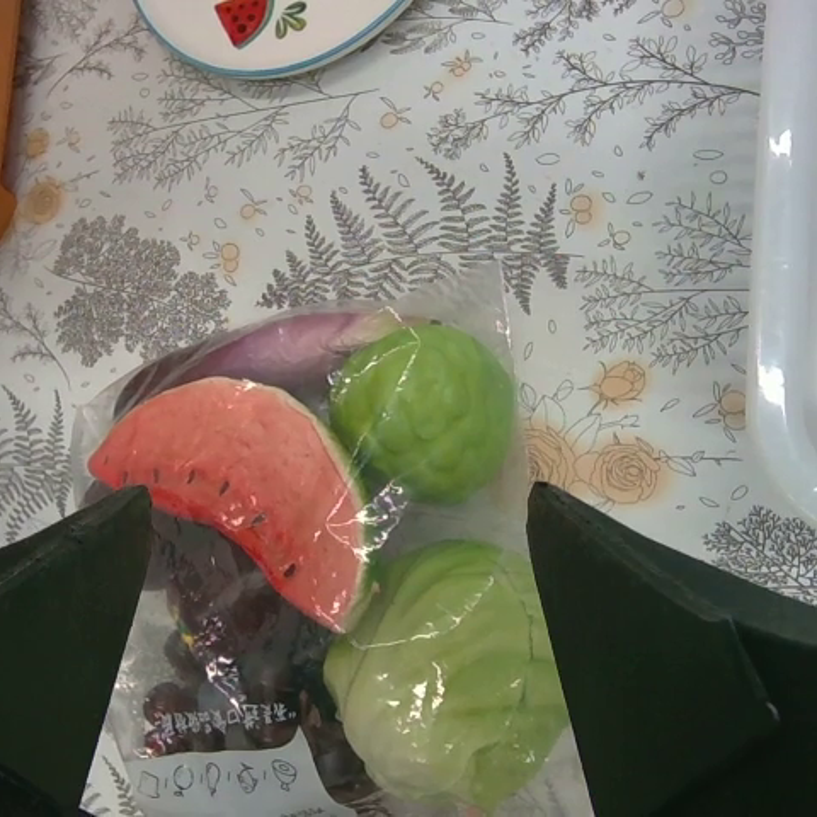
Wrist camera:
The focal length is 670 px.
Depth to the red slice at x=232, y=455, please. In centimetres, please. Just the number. 27.0
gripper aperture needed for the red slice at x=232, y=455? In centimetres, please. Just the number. 5.8
